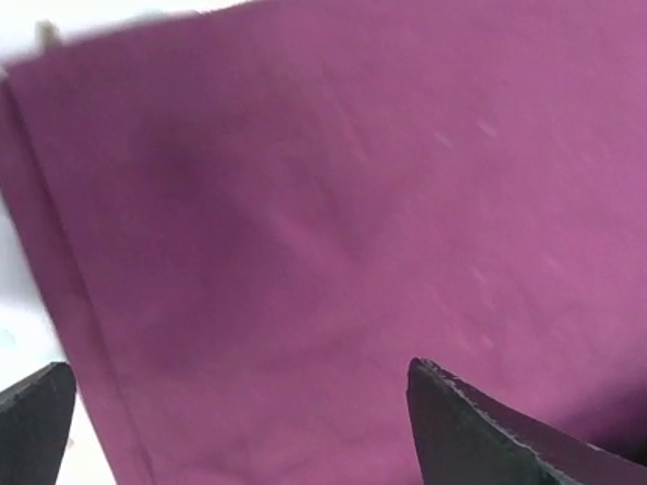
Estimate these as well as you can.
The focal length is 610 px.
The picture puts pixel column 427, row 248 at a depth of 8 inches.
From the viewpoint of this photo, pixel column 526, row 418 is 4 inches away.
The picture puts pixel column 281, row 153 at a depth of 6 inches.
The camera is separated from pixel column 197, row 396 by 7 inches.
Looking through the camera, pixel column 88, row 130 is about 5 inches away.
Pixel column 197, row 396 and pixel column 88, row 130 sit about 3 inches from each other.
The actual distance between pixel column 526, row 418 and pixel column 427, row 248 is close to 4 inches.
